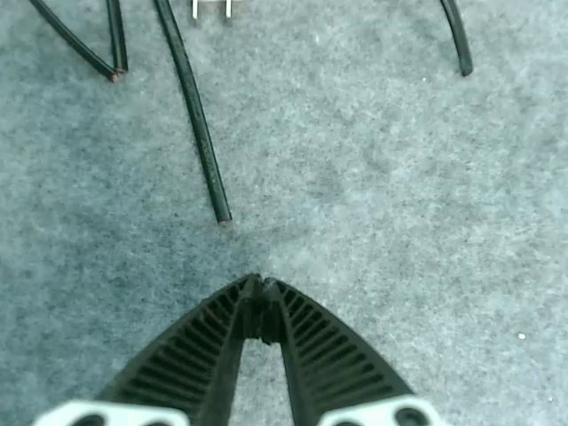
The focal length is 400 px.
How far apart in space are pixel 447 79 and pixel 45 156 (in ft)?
0.500

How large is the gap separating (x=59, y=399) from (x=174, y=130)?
0.098 metres

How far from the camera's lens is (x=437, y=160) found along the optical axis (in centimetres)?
15.1

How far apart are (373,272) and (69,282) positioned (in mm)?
105

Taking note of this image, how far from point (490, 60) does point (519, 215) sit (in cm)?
6.2

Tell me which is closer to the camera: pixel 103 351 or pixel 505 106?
pixel 103 351

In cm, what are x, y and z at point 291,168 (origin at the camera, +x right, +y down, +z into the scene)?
(-0.1, -1.7, 14.7)

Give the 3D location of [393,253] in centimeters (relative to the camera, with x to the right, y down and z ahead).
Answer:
(3.6, 1.4, 14.5)

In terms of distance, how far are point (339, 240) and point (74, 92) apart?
4.37 inches

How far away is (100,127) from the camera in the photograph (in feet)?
0.478

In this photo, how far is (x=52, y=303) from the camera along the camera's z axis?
135 mm

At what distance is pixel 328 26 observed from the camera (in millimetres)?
157

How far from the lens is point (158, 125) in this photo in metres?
0.147

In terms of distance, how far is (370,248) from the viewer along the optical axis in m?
0.145

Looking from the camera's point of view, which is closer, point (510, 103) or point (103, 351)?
point (103, 351)

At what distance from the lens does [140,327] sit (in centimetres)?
13.6

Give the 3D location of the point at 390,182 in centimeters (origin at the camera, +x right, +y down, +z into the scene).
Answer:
(3.6, -1.2, 14.9)

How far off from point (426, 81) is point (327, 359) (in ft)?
0.379

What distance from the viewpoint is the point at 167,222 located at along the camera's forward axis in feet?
0.465

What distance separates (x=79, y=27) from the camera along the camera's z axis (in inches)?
5.93
